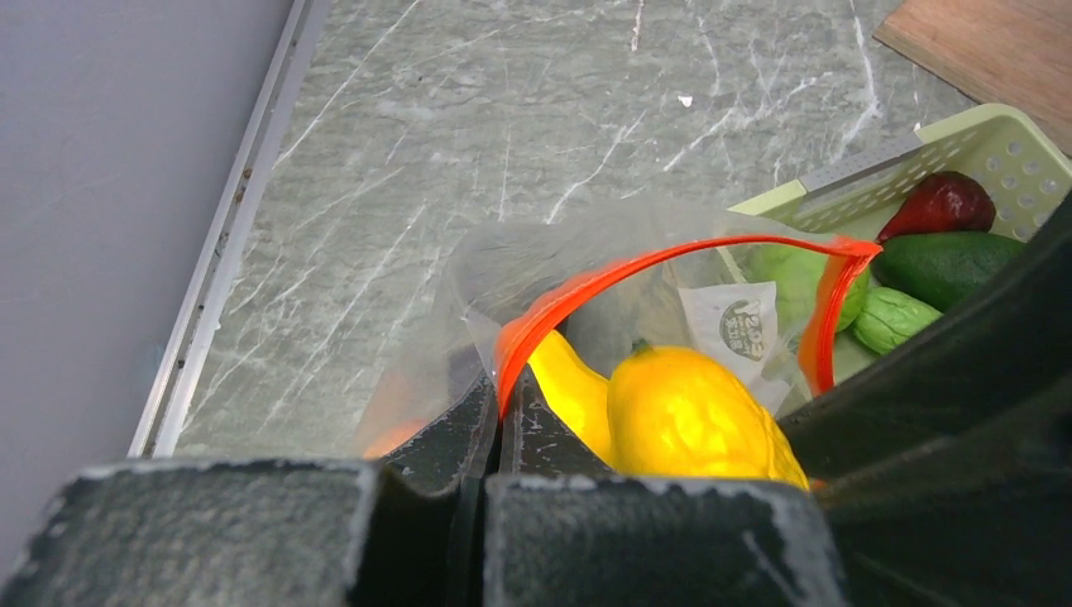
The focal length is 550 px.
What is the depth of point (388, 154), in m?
0.433
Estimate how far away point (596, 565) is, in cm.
3.0
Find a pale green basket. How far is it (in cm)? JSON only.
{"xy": [987, 144], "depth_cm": 34.3}
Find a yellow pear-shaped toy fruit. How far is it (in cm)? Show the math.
Pixel: (694, 429)
Endpoints: (608, 405), (774, 421)
Size in pixels = √((774 − 608)² + (421 − 405)²) = 167 px
True size ≈ 4.3 cm
Distance = focal length × true size / size in pixels = 550 × 4.3 / 167 = 14.2 cm
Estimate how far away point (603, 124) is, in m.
0.433
